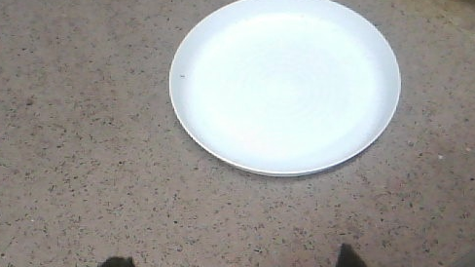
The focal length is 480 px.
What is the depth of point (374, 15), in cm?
43.5
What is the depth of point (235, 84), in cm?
39.8
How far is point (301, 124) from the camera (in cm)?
37.6
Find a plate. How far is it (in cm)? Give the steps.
Location: (284, 80)
Edges: (169, 84), (399, 84)
Size in pixels = 399 - 169 = 230 px
True size ≈ 18.2 cm
Depth = focal length * true size / size in pixels = 480 * 18.2 / 230 = 38.0 cm
